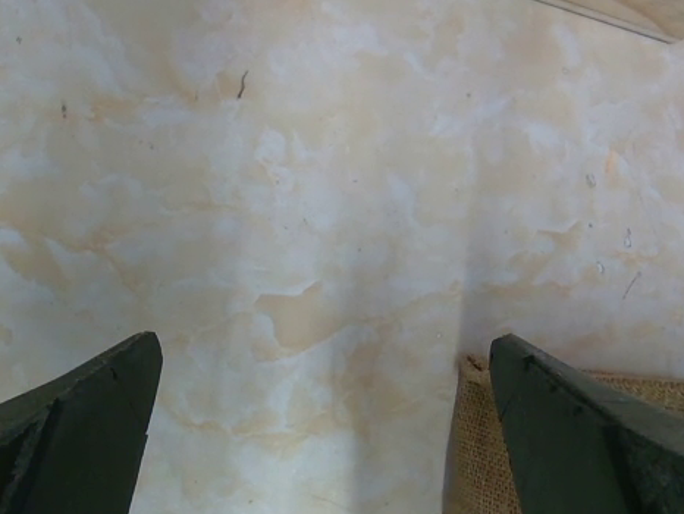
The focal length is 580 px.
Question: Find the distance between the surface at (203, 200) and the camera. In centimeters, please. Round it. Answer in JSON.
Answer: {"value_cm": 25}

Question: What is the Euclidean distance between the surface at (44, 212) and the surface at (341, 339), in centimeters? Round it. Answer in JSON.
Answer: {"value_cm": 14}

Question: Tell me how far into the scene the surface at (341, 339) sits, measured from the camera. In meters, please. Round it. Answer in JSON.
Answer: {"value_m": 0.26}

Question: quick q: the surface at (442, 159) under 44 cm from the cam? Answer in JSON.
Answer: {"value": true}

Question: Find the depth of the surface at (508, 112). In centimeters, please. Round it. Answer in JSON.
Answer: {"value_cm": 31}

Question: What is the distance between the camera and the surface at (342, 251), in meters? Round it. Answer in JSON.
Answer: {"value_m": 0.27}

